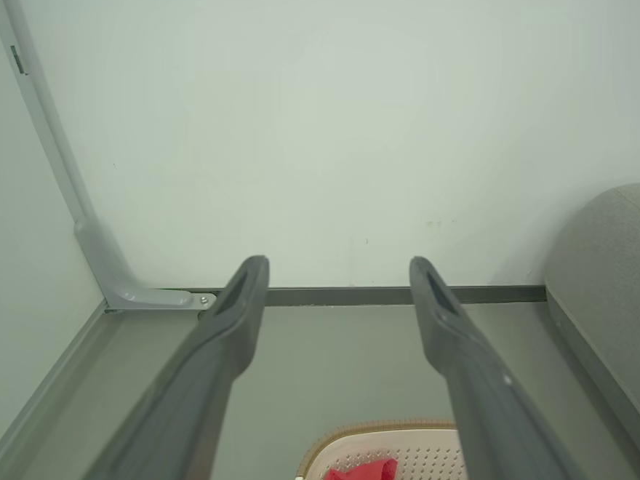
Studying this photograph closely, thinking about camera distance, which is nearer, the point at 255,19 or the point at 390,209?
the point at 255,19

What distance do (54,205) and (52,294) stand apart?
140 mm

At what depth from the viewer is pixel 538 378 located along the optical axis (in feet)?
2.021

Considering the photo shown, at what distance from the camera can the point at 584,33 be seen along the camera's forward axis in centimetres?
49.5

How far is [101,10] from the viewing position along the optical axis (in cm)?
48.7

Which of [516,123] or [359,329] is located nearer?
[516,123]

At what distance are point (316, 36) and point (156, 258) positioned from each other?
0.496m

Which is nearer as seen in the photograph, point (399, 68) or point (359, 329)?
point (399, 68)

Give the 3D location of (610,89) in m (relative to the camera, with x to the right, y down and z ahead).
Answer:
(0.467, -0.244, 0.535)

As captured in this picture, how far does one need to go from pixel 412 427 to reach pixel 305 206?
0.397 meters

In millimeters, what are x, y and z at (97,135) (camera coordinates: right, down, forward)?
(-356, -167, 576)

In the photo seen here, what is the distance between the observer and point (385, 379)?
2.032ft

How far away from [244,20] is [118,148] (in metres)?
0.288

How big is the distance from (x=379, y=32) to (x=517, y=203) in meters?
0.394

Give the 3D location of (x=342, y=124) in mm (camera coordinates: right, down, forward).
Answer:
(39, -185, 572)

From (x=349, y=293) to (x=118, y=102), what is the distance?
53.9 cm

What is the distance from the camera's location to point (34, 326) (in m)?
0.515

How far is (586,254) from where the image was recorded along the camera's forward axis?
0.574m

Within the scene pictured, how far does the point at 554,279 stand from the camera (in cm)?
65.1

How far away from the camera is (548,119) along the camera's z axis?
1.849 feet

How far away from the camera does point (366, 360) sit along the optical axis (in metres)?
0.655
